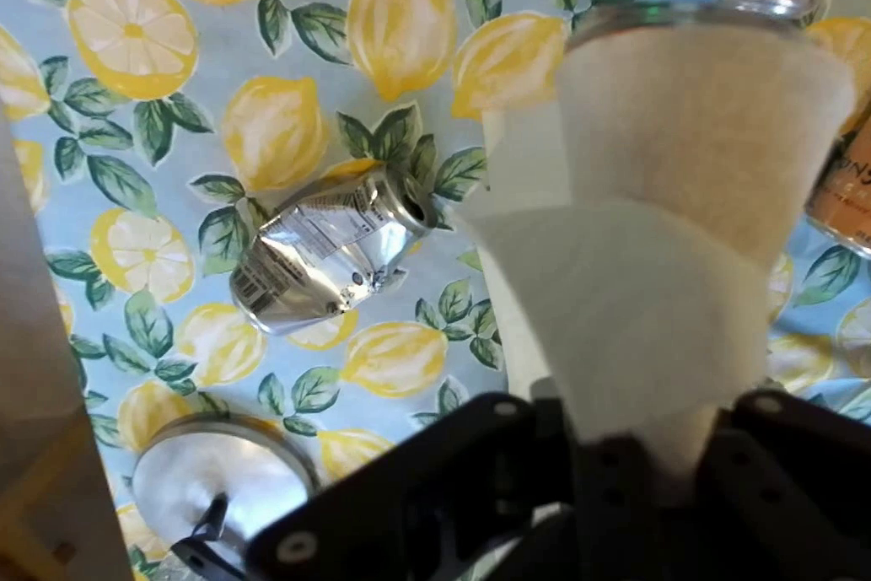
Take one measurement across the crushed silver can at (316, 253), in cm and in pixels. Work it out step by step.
Real span ≈ 15.1 cm
Opposite edges: (233, 298), (425, 195)
Span in the image = √((425 − 233)² + (298 − 195)²) = 218 px
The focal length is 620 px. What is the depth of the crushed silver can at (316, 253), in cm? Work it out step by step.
Distance = focal length × real span / span in the image = 620 × 15.1 / 218 = 42.9 cm
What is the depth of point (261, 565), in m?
0.081
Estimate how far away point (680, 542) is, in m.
0.088
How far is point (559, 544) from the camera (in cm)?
8.8
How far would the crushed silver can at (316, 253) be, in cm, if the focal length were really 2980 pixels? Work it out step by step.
Distance = focal length × real span / span in the image = 2980 × 15.1 / 218 = 206.4 cm
